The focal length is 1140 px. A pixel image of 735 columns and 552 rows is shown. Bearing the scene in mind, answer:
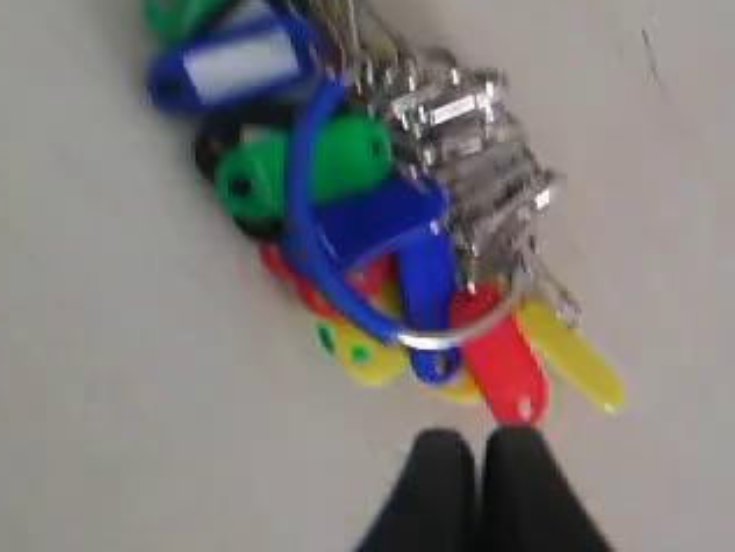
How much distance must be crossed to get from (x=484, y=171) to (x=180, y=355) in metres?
0.10

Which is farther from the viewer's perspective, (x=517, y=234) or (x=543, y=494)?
(x=517, y=234)

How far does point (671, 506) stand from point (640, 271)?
0.251 feet

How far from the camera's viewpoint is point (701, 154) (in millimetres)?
375

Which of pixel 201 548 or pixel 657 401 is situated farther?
pixel 657 401

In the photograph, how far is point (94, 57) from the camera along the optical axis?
1.038 ft

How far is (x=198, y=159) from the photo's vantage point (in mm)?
314

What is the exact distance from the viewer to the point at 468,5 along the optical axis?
351 mm

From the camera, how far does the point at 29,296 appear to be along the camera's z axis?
0.31 meters

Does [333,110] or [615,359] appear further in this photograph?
[615,359]

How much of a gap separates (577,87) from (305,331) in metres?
0.12

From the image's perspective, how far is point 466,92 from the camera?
0.33 m

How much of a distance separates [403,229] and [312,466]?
74 mm

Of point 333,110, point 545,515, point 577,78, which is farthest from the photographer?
point 577,78

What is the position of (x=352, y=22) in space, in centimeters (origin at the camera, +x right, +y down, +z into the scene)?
(-0.4, -7.0, 31.5)

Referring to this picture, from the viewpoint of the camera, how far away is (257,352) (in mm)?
326

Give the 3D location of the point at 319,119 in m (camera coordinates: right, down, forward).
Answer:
(-0.012, -0.040, 0.298)

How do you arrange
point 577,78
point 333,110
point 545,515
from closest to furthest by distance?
point 545,515
point 333,110
point 577,78

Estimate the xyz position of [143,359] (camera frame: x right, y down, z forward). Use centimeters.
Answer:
(-5.9, 2.2, 31.6)

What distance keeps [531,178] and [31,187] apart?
13.8 cm

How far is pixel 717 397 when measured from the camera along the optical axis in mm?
374

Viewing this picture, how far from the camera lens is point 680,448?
0.37m
